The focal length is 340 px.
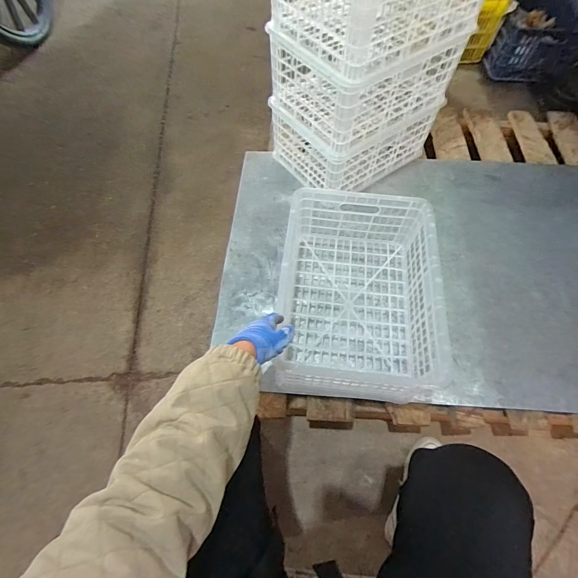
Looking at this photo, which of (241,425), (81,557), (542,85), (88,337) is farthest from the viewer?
(542,85)

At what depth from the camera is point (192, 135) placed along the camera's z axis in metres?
1.214

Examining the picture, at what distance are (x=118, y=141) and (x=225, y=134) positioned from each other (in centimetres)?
38.8

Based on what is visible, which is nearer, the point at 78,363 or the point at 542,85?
the point at 78,363

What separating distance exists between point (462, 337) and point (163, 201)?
39.09 inches

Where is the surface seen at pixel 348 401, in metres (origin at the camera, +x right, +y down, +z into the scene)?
(0.130, 0.247, 0.737)

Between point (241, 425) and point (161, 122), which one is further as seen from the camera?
point (161, 122)

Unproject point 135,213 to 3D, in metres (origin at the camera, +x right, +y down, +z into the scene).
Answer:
(-0.535, -0.262, 1.168)

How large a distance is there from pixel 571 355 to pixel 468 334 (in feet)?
0.772

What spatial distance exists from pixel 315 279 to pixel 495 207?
1.933 feet

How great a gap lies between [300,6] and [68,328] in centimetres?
97.6

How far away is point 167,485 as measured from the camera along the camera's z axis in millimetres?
308

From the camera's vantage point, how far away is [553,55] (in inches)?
52.55

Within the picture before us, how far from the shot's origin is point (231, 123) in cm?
125.5

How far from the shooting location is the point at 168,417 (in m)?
0.357

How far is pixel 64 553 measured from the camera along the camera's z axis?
24.4 centimetres

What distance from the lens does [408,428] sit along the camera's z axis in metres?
0.793

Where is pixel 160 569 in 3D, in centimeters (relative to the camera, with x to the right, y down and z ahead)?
(-10.2, 22.3, 26.7)

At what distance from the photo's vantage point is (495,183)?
3.323ft

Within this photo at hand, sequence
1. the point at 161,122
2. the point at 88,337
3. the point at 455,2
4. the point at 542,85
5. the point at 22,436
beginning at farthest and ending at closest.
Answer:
1. the point at 542,85
2. the point at 161,122
3. the point at 88,337
4. the point at 22,436
5. the point at 455,2

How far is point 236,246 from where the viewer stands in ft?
2.971

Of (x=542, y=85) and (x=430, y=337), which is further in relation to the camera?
(x=542, y=85)

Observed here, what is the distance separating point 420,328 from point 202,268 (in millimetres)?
660
